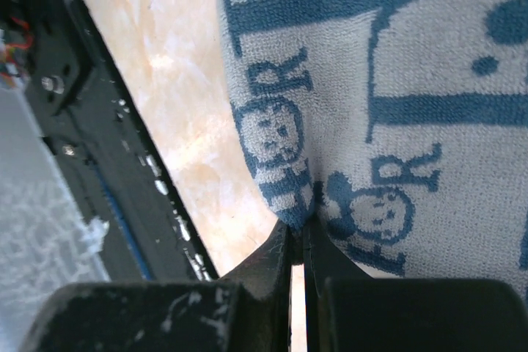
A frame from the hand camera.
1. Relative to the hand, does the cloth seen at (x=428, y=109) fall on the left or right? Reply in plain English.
Relative to the gripper, the cloth seen at (x=428, y=109) is on the right.
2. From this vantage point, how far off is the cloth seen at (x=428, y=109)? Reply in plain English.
Along the camera's viewing axis, the cloth seen at (x=428, y=109) is 10.1 centimeters out.
